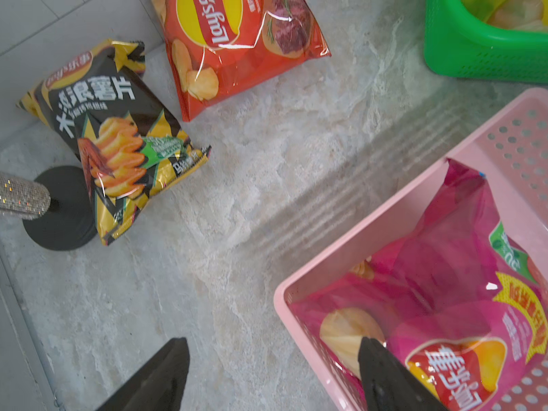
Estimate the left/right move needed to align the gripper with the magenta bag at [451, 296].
14.0 cm to the right, approximately.
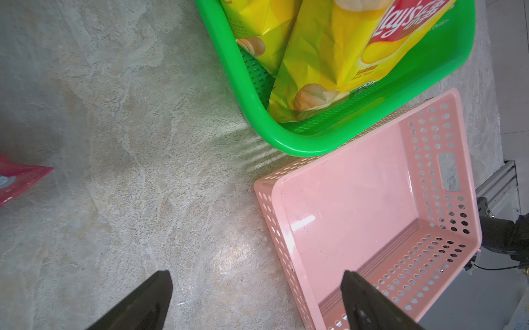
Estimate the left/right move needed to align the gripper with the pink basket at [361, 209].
17.3 cm to the right, approximately.
